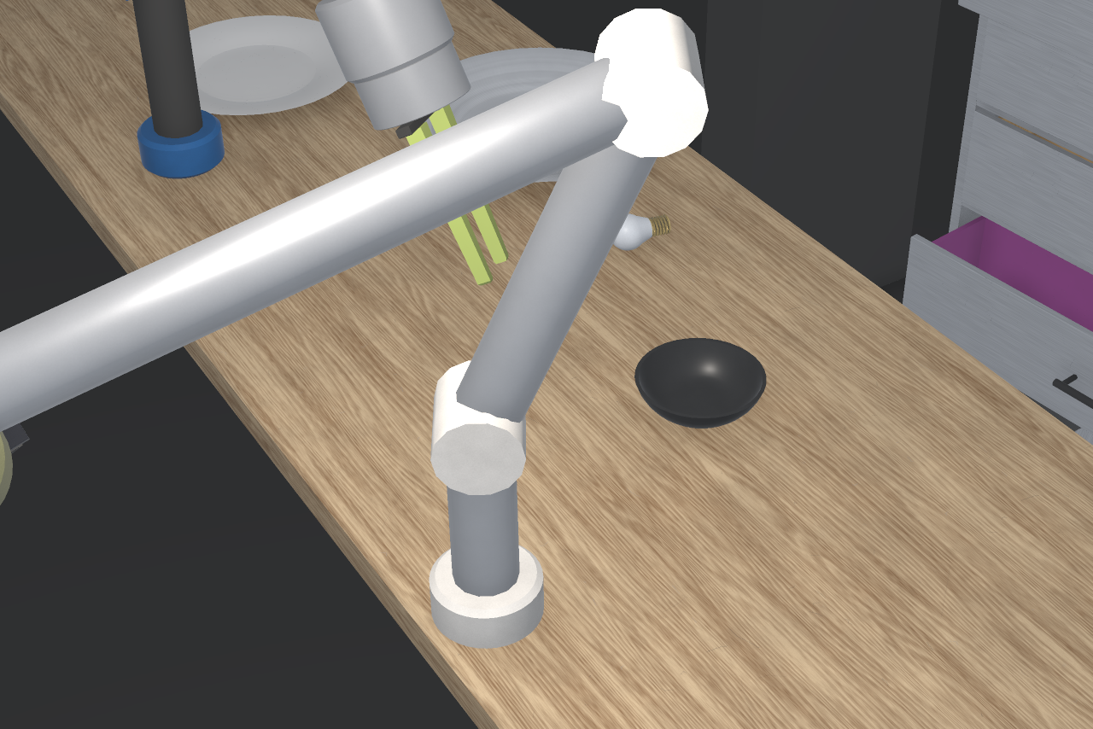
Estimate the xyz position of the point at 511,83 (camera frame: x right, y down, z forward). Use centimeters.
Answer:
(-3.4, -27.1, 174.6)

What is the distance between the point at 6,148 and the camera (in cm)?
349.5

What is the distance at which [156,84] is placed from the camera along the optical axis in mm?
1588

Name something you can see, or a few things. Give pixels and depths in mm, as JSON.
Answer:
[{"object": "bulb", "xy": [640, 230], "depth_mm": 1511}, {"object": "bowl", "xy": [700, 381], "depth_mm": 1376}]

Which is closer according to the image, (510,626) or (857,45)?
(510,626)

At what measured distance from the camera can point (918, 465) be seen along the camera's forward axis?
1302 millimetres

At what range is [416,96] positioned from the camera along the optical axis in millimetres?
1120

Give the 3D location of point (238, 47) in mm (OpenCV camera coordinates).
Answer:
(-309, -318, 1822)

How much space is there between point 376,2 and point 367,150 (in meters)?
0.571

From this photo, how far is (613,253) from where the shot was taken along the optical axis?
60.04 inches

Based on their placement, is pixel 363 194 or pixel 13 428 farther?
pixel 13 428

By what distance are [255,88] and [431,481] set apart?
61.0cm

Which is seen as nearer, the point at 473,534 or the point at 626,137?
the point at 626,137

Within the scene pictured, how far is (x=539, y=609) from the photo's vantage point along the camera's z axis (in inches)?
46.06

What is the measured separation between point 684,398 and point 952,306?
52.31 inches

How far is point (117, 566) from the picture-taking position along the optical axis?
8.408 ft

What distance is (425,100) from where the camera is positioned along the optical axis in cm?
112.2

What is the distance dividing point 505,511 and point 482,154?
0.928 feet
